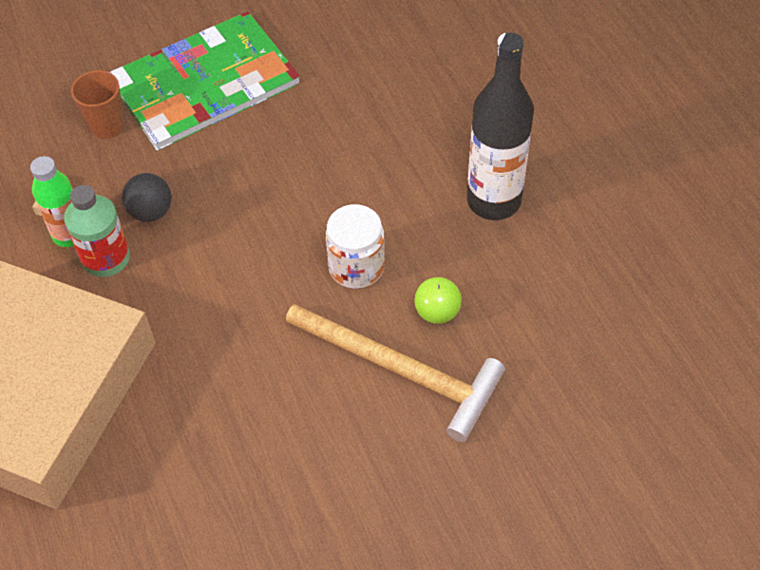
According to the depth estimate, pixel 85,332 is 1.4 meters from the camera.
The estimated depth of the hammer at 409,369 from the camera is 1.5 meters.
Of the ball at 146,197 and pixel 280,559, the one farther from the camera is the ball at 146,197.
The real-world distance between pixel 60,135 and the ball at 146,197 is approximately 0.2 meters.
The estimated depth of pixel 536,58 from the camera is 1.8 meters.
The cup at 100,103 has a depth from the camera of 1.7 meters.
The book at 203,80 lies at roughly 1.7 meters from the camera.
